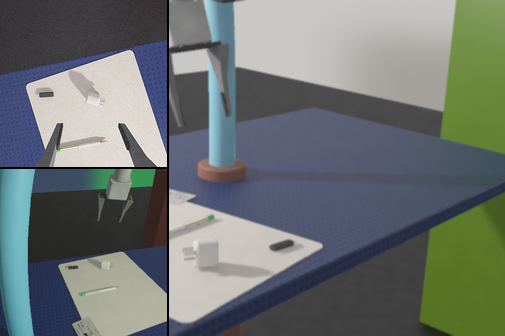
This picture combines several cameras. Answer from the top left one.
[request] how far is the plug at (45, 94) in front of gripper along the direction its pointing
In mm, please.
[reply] Along the tool axis, the plug at (45, 94) sits beyond the tool tip by 195 mm.
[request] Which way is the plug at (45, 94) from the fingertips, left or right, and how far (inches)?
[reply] Measured left/right from the fingertips, the plug at (45, 94) sits 4.1 in to the left.
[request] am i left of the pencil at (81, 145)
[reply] no
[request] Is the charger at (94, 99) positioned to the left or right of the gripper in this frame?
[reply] To reach the charger at (94, 99), the hand has to go right.
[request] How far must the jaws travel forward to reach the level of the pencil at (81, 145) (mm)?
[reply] In the gripper's forward direction, the gap from the tips to the pencil at (81, 145) measures 145 mm.
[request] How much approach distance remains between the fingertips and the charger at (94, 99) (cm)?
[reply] Along the gripper's pointing direction, the charger at (94, 99) lies ahead of the fingertips by 15.5 cm.
